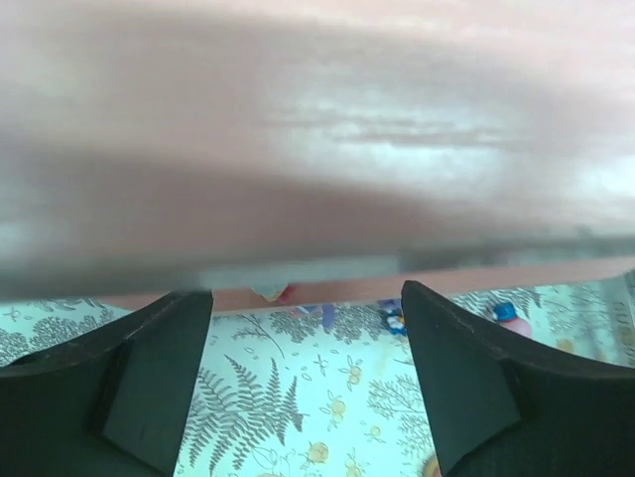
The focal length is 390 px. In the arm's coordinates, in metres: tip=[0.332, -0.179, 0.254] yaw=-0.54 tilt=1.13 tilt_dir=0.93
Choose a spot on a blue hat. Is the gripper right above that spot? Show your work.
Blue hat: at (503, 310)
Spot straight below the gripper: (258, 318)
Offset right in the picture ≈ 0.244 m
Offset up in the picture ≈ 0.009 m
Picture right, in the arm's axes = (cos(yaw), sin(yaw)) = (cos(-0.54), sin(-0.54)) = (0.858, -0.514)
Picture up, in the arm's axes = (-sin(yaw), cos(yaw)) = (0.514, 0.858)
Move = offset right · picture right + offset up · picture up = 0.244 · (0.858, -0.514) + 0.009 · (0.514, 0.858) = (0.214, -0.118) m
Target = tip + move = (0.332, -0.179) + (0.214, -0.118) = (0.546, -0.297) m
Distance to move = √(0.214² + (-0.118)²) = 0.244 m
Lined up (within 0.02 m)? 0.244 ≥ 0.02, so no
